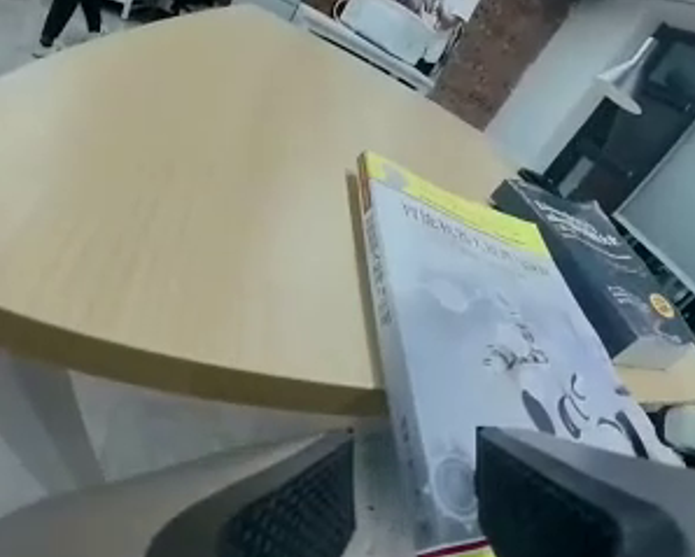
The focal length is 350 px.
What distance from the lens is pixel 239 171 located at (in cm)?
20.9

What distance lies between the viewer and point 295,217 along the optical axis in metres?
0.202

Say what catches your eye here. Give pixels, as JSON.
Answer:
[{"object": "white book", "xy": [481, 339]}]

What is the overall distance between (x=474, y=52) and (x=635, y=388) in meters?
4.151

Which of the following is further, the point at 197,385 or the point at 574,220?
the point at 574,220

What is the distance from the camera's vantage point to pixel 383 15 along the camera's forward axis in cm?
161.5

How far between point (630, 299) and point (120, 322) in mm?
376

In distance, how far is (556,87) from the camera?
2.882 metres

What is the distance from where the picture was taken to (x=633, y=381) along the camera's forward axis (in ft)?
0.797

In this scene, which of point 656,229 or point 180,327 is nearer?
point 180,327

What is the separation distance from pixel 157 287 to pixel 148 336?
20mm

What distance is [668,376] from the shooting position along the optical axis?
294 millimetres

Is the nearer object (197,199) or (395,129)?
(197,199)

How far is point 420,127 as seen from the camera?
0.582m

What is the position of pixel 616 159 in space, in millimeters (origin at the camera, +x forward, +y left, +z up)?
(2483, -2399, 1080)

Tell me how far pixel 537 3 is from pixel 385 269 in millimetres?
4495

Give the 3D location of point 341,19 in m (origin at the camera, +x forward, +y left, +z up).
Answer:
(1.779, 0.089, 1.505)

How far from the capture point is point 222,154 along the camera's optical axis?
21.3 cm
